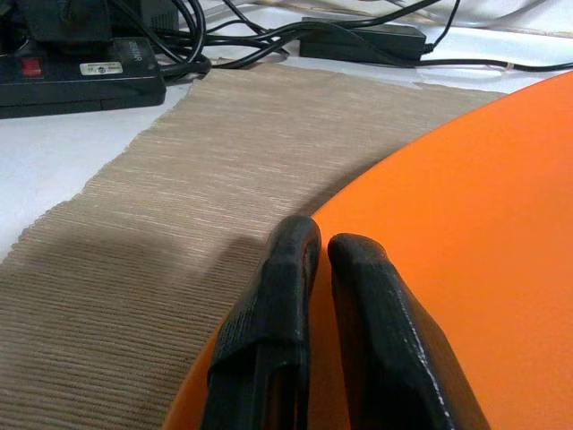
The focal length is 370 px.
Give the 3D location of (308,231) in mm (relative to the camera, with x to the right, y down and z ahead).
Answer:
(5, 4, 96)

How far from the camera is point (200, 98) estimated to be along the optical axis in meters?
0.264

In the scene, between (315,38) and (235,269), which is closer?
(235,269)

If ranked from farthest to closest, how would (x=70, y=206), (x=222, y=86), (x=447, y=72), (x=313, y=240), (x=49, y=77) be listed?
1. (x=447, y=72)
2. (x=222, y=86)
3. (x=49, y=77)
4. (x=70, y=206)
5. (x=313, y=240)

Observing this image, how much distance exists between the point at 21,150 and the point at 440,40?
0.400 metres

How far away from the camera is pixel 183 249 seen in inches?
5.66

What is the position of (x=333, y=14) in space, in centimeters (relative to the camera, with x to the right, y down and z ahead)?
(5.0, -22.5, 40.2)

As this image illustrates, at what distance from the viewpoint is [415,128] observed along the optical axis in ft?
0.828

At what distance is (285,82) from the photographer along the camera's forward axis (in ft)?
0.977

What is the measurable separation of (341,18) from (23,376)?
42.1cm

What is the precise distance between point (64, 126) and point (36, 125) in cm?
1.6

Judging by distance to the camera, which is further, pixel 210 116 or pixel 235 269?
pixel 210 116

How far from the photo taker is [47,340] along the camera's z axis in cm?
10.9

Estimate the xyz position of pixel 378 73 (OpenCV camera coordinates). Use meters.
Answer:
(0.084, -0.134, 0.341)

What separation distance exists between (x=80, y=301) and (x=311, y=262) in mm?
83

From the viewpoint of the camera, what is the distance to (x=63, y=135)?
0.696 ft

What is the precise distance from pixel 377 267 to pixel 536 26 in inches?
18.75

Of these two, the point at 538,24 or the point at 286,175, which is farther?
the point at 538,24

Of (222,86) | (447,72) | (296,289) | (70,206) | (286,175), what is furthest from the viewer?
(447,72)

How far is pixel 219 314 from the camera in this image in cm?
12.0

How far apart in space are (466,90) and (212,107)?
0.225 metres

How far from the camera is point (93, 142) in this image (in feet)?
0.683

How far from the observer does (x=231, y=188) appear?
0.586ft
